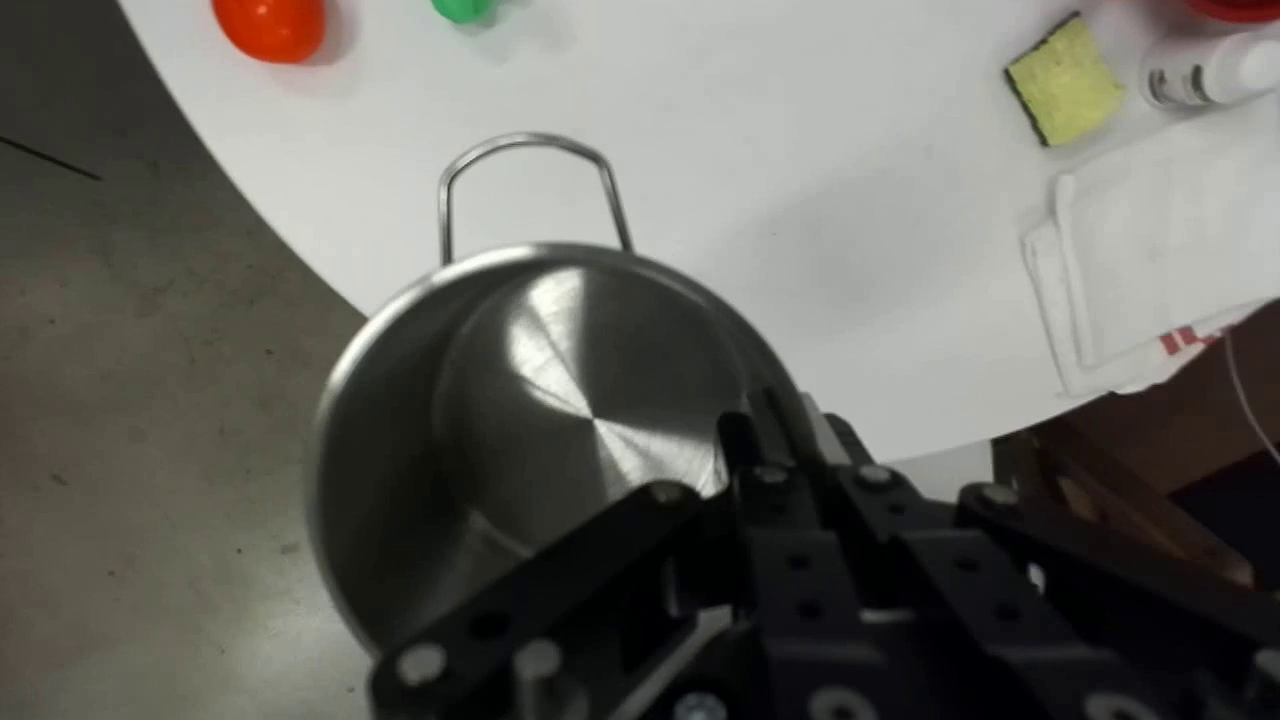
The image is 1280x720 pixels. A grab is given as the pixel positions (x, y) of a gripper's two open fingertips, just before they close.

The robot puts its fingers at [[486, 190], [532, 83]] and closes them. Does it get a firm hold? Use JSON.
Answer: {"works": true}

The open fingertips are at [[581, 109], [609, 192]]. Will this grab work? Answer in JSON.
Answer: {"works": true}

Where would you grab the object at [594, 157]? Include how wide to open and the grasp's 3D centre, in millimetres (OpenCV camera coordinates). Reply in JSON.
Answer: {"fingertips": [[472, 143], [626, 156]], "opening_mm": 74, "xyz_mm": [-44, -102, 354]}

